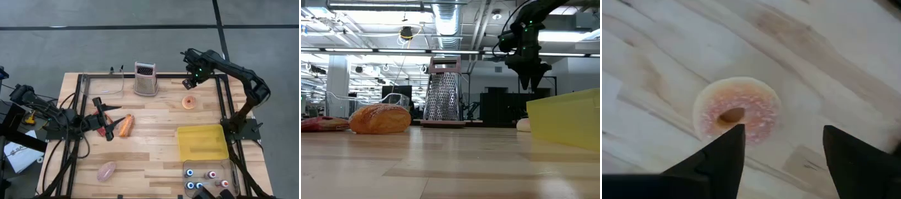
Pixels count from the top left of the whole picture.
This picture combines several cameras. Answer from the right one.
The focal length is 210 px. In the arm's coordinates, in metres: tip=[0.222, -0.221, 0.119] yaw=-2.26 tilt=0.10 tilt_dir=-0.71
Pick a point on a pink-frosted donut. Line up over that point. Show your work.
Pink-frosted donut: pixel (736, 109)
Spot straight below the gripper: (774, 85)
Offset right in the picture ≈ -0.039 m
Offset up in the picture ≈ -0.019 m
Picture right, in the arm's axes = (cos(yaw), sin(yaw)) = (cos(-2.26), sin(-2.26)) = (-0.636, -0.772)
Picture up, in the arm's axes = (-sin(yaw), cos(yaw)) = (0.772, -0.636)
Move = offset right × picture right + offset up × picture up = -0.039 × (-0.636, -0.772) + (-0.019) × (0.772, -0.636) = (0.010, 0.042) m
New position = tip + move = (0.222, -0.221) + (0.010, 0.042) = (0.232, -0.179) m
Length of the move = √(0.010² + 0.042²) = 0.043 m
Lined up already (within 0.02 m)? 0.043 ≥ 0.02, so no
